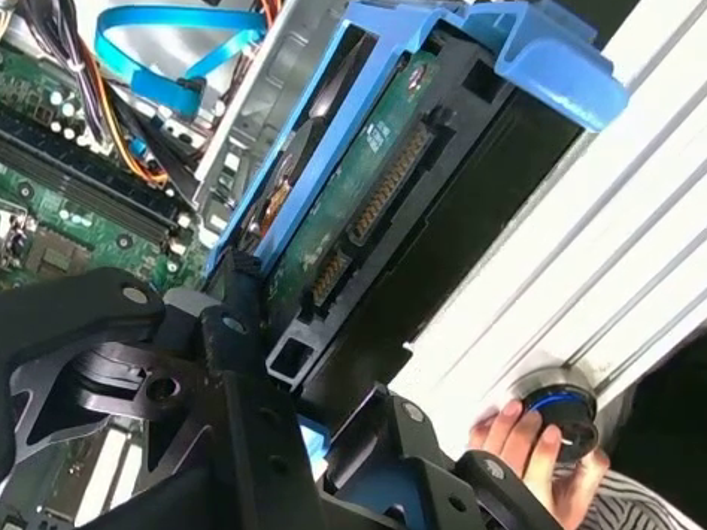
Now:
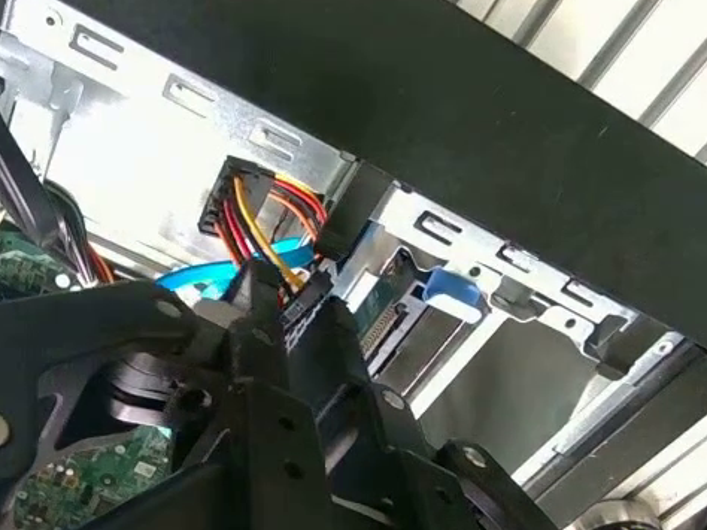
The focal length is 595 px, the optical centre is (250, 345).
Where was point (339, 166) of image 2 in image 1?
out of view
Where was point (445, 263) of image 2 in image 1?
out of view
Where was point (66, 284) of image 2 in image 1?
[58, 101]
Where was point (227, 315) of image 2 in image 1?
moved
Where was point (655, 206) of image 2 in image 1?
out of view
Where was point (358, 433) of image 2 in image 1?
on the gripper
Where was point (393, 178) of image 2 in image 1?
out of view
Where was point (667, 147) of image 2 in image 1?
out of view
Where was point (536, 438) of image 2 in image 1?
hidden
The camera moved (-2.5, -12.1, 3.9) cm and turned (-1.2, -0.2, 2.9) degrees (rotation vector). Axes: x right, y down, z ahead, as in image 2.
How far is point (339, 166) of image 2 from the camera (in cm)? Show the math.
In image 1: out of view, so can't triangulate
Depth by eye ≈ 14.1 cm
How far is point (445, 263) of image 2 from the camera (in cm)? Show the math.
In image 1: out of view, so can't triangulate
Depth by eye ≈ 16.6 cm
